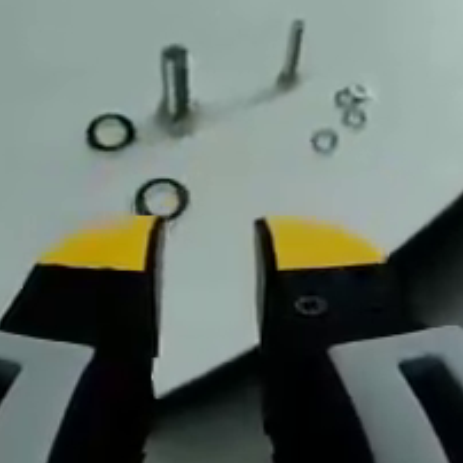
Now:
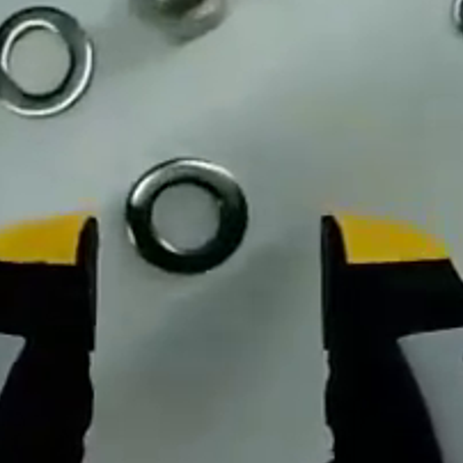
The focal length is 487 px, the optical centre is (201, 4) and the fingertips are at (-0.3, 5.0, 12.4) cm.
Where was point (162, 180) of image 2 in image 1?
[154, 184]
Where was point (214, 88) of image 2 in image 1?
[185, 155]
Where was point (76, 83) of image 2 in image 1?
[126, 145]
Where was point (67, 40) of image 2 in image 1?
[125, 129]
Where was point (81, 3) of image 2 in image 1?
[133, 115]
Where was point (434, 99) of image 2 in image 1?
[295, 176]
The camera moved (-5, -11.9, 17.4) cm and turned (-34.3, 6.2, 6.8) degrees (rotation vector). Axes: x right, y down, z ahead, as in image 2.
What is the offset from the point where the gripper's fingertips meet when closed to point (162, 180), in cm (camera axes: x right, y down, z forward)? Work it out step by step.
Same point in image 1: (154, 184)
Lens distortion: noticeable, but triangulation still works here
With the camera's turn undone = (154, 184) rotated by (34.3, -6.2, -6.8) degrees = (105, -109)
Parallax in y = -109 - 180 = -289 px
Pixels from centre = -109 - 4 = -113 px
Depth = (focal length * move down - pixels from centre * move ahead) / parallax = (487 * (-11.9) - (-113) * 17.4) / (-289) = (-5795.3 - (-1966.2)) / (-289) = -3829.1 / (-289) = 13.2 cm
Right of the camera ~ -1.1 cm
Down from the camera ~ 5.0 cm
From the fingertips = (right, down, depth) - fingertips = (-1.1, 5.0, 13.2) - (-0.3, 5.0, 12.4) = (-0.8, 0.0, 0.8) cm
Between the fingers? maybe
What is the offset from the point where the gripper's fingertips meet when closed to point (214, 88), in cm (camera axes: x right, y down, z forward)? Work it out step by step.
Same point in image 1: (185, 155)
Lens distortion: small
With the camera's turn undone = (185, 155) rotated by (34.3, -6.2, -6.8) degrees = (131, -141)
Parallax in y = -141 - 88 = -229 px
Pixels from centre = -141 - 4 = -145 px
Depth = (focal length * move down - pixels from centre * move ahead) / parallax = (487 * (-11.9) - (-145) * 17.4) / (-229) = (-5795.3 - (-2523)) / (-229) = -3272.3 / (-229) = 14.3 cm
Right of the camera = (x - centre x) * depth / focal length = (214 - 201) * 14.3 / 487 = 0.4 cm
Down from the camera = (y - centre y) * depth / focal length = (88 - 4) * 14.3 / 487 = 2.5 cm
From the fingertips = (right, down, depth) - fingertips = (0.4, 2.5, 14.3) - (-0.3, 5.0, 12.4) = (0.7, -2.5, 1.9) cm
Between the fingers? no
